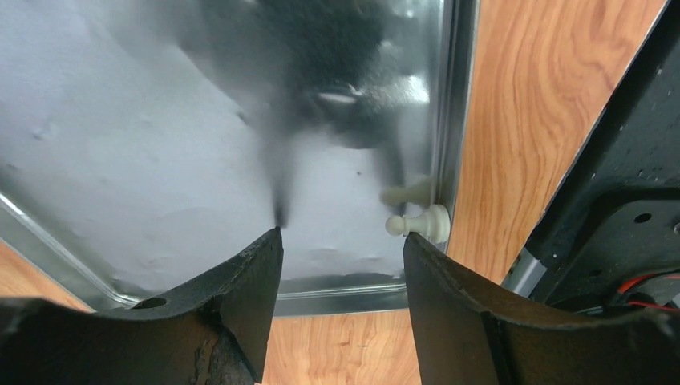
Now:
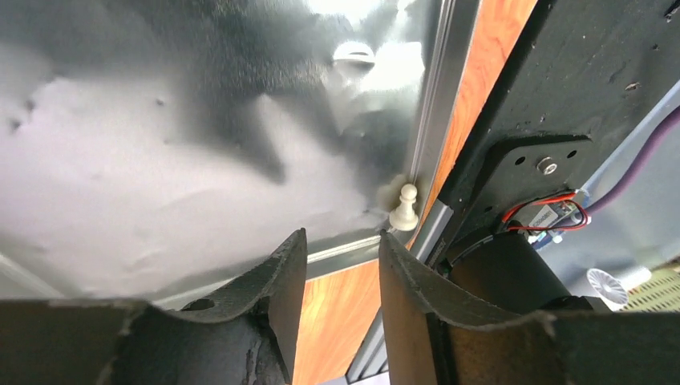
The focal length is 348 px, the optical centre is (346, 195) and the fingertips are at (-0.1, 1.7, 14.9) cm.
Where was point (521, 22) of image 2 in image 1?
[635, 42]
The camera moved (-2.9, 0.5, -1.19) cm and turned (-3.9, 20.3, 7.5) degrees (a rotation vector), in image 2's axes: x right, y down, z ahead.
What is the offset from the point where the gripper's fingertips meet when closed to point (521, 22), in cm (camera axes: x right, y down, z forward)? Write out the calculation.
Same point in image 1: (635, 42)
Lens distortion: small
Corrected for the turn = (635, 42) rotated by (3.9, -20.3, -7.5) degrees = (455, 20)
Disparity in x = 455 − 521 = -66 px
Pixels from centre = 455 − 346 = 109 px
Depth = (focal length × move right − pixels from centre × move ahead) / disparity = (348 × (-2.9) − 109 × (-1.19)) / (-66) = (-1009.2 − (-129.71)) / (-66) = -879.49 / (-66) = 13.3 cm
Right of the camera = (x − centre x) × depth / focal length = (521 − 346) × 13.3 / 348 = 6.7 cm
Down from the camera = (y − centre y) × depth / focal length = (22 − 195) × 13.3 / 348 = -6.6 cm
Offset = (right, down, depth) − fingertips = (6.7, -6.6, 13.3) − (-0.1, 1.7, 14.9) = (6.8, -8.3, -1.6) cm
Is that point where the fingertips would close? no
